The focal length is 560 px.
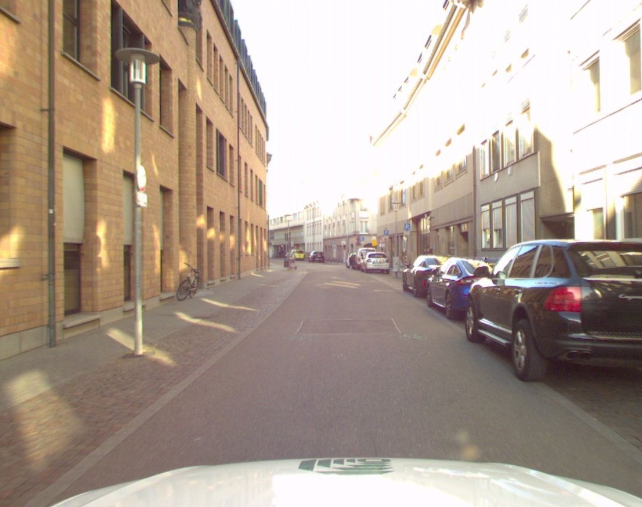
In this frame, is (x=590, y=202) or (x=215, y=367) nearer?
(x=215, y=367)

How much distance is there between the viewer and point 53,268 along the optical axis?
9537 millimetres

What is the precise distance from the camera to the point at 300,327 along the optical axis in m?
11.4

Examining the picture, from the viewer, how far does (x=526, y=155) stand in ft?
54.2

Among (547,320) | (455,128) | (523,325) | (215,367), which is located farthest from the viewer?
(455,128)

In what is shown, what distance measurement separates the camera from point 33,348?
9.28 metres

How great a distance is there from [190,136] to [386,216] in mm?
33839

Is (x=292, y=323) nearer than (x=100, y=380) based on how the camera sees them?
No

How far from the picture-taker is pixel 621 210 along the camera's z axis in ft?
36.2

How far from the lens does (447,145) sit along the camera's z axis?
29503 mm

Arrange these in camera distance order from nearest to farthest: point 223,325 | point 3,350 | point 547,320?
1. point 547,320
2. point 3,350
3. point 223,325

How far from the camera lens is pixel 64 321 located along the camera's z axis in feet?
34.5

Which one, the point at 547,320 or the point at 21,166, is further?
the point at 21,166

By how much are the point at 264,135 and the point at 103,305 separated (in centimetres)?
3750

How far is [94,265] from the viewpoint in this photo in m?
11.8

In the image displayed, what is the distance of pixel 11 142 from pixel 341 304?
9.24 m

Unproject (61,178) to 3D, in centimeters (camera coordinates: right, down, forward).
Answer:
(-465, -132, 1025)

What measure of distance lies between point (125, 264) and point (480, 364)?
9.11 metres

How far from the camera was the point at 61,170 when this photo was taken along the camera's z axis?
10.3 m

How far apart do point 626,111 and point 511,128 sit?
815 cm

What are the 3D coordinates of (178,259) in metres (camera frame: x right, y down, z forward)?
(-4.58, 0.18, 18.30)

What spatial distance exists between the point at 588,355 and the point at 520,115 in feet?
41.5

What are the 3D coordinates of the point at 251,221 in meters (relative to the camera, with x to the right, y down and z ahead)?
(-4.72, -2.18, 38.94)
